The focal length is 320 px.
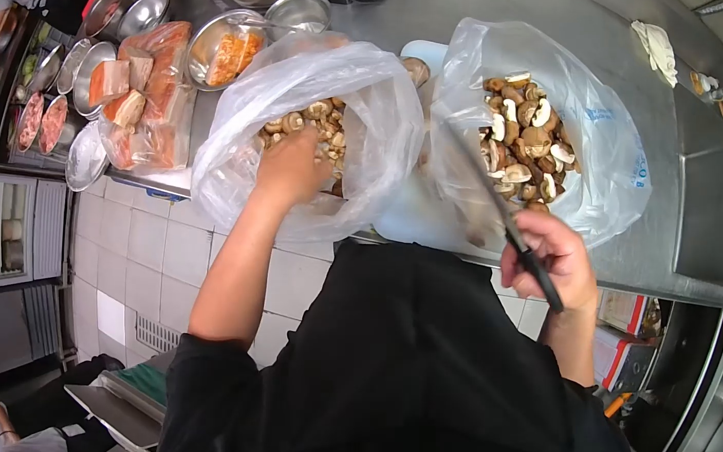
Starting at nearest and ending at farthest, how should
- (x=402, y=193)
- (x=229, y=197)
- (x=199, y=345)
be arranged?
(x=199, y=345) < (x=229, y=197) < (x=402, y=193)

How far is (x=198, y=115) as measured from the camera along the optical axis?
1.758ft

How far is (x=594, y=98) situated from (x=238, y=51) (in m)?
0.562

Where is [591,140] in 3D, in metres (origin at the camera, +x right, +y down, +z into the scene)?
(0.301, -0.106, 0.319)

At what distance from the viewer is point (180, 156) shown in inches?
19.84

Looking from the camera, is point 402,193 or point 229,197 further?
point 402,193

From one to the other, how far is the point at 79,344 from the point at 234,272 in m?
2.599

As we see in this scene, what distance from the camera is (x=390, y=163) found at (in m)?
0.398

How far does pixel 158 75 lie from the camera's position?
42.3cm

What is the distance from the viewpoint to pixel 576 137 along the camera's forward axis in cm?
34.8

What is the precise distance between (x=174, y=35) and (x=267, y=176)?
382mm

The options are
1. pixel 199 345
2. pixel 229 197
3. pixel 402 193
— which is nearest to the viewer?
pixel 199 345

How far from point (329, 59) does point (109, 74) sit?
1.223 feet

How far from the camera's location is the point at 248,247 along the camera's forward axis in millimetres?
354

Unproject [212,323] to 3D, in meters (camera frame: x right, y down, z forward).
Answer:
(-0.175, 0.117, 0.331)

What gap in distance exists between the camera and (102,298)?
1597mm

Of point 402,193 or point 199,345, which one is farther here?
point 402,193

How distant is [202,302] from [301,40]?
37.7 cm

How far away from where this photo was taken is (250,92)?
305 millimetres

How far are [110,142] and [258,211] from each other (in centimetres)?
35.8

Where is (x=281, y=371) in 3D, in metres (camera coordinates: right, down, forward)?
(-0.069, 0.130, 0.253)

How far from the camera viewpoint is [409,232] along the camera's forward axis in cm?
46.9
